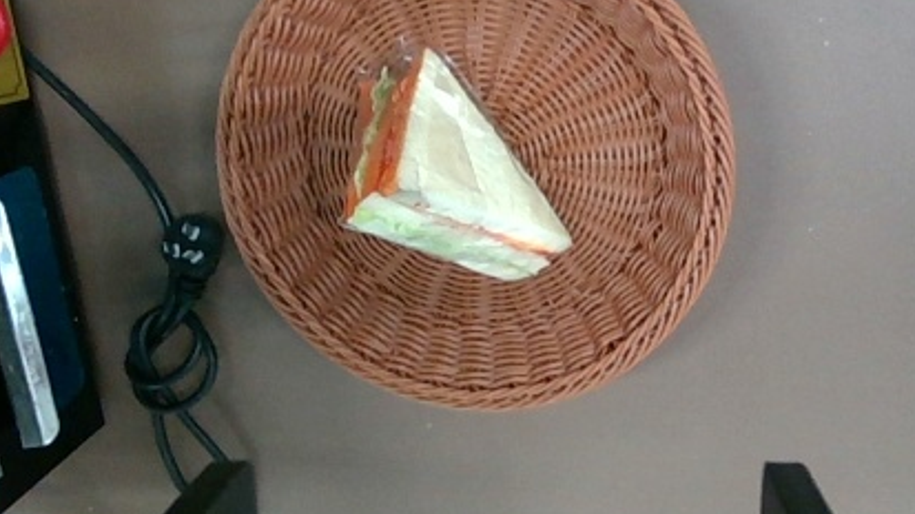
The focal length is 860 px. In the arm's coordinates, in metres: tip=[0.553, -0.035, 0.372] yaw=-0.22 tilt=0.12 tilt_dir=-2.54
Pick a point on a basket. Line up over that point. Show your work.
Basket: at (619, 32)
Spot straight below the gripper: (604, 136)
Gap right in the image ~ 0.009 m
Gap up in the image ~ 0.061 m
Image right, in the arm's axes = (cos(yaw), sin(yaw)) = (cos(-0.22), sin(-0.22)) = (0.976, -0.218)
Image up, in the arm's axes = (-sin(yaw), cos(yaw)) = (0.218, 0.976)
Move = gap right * image right + gap up * image up = 0.009 * (0.976, -0.218) + 0.061 * (0.218, 0.976) = (0.022, 0.058) m
New position = tip + move = (0.553, -0.035) + (0.022, 0.058) = (0.575, 0.023) m
Length of the move = sqrt(0.022**2 + 0.058**2) = 0.062 m
Lined up already (within 0.02 m)? 0.062 >= 0.02, so no
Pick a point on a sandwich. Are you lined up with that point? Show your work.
Sandwich: at (448, 178)
Spot straight below the gripper: (604, 136)
Gap right in the image ~ -0.074 m
Gap up in the image ~ -0.005 m
Image right, in the arm's axes = (cos(yaw), sin(yaw)) = (cos(-0.22), sin(-0.22)) = (0.976, -0.218)
Image up, in the arm's axes = (-sin(yaw), cos(yaw)) = (0.218, 0.976)
Move = gap right * image right + gap up * image up = -0.074 * (0.976, -0.218) + (-0.005) * (0.218, 0.976) = (-0.073, 0.011) m
New position = tip + move = (0.553, -0.035) + (-0.073, 0.011) = (0.480, -0.024) m
Length of the move = sqrt((-0.073)**2 + 0.011**2) = 0.074 m
Lined up (within 0.02 m)? 0.074 >= 0.02, so no
